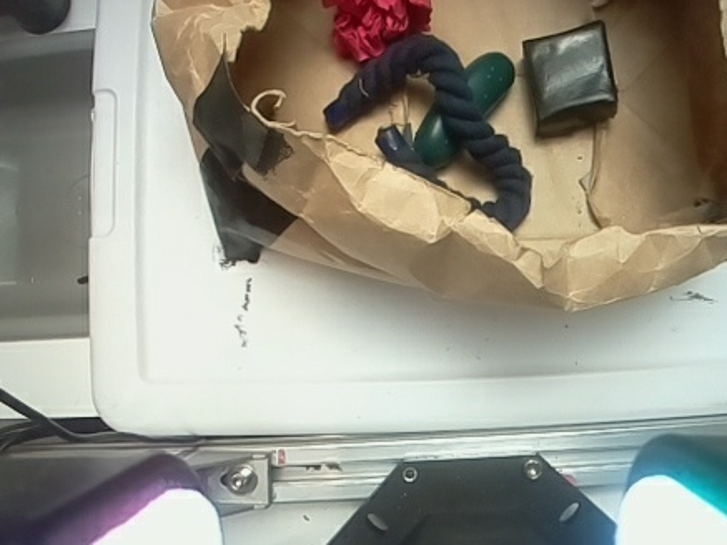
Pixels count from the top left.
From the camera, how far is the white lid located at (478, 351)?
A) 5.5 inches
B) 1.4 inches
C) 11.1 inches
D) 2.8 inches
C
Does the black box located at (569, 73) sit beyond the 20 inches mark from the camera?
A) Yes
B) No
B
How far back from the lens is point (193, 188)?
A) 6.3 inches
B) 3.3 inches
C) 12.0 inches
C
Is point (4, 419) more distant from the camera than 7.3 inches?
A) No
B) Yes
B
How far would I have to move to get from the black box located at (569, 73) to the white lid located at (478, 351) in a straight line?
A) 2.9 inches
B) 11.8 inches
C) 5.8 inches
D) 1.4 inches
C
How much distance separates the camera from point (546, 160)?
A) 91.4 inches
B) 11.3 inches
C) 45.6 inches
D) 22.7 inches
B
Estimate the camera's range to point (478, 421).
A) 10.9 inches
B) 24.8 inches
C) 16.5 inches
A
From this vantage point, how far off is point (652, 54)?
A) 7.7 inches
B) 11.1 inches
B
